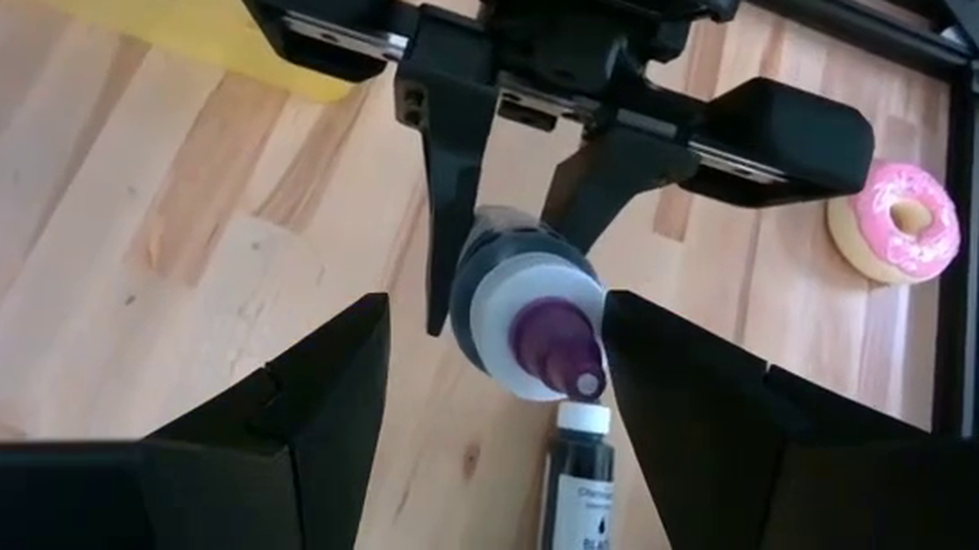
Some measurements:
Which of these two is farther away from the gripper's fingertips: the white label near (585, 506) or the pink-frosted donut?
pink-frosted donut

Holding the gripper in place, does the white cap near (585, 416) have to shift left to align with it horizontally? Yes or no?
Yes

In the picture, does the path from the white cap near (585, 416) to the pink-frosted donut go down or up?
up

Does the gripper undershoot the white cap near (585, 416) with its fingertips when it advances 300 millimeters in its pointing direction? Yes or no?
No

